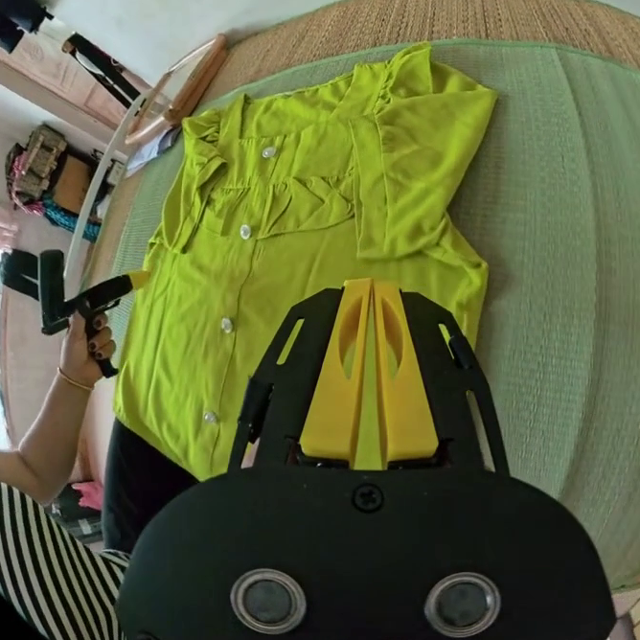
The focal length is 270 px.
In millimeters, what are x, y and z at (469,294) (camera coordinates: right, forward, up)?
(158, 255, 25)

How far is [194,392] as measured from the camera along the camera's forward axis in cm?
46.5

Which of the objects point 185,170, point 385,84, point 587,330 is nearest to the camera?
point 587,330

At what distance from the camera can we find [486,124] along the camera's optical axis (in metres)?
0.260

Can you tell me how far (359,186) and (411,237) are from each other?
10.8 cm

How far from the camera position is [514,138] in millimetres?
247

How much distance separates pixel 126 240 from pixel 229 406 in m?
0.732

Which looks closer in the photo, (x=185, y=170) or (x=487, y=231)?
(x=487, y=231)

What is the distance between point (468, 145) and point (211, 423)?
22.83 inches

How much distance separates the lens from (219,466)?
416mm

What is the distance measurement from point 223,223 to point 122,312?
478 mm

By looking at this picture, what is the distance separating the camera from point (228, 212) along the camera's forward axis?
18.94 inches

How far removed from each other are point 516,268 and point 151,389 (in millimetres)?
697

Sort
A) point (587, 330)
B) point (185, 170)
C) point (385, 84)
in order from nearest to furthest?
point (587, 330) < point (385, 84) < point (185, 170)

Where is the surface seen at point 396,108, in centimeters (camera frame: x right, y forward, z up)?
(10.0, 30.1, 30.3)

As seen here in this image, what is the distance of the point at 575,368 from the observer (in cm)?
19.9

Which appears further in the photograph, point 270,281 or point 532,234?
point 270,281

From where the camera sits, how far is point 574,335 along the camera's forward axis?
0.202 m

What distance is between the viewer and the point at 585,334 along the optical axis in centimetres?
19.5

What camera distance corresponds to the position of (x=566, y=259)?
21.1 centimetres

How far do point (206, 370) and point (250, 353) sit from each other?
0.365 ft

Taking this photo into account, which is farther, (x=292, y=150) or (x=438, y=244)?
(x=292, y=150)

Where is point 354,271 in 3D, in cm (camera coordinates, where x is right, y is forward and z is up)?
(4.3, 32.7, 6.0)
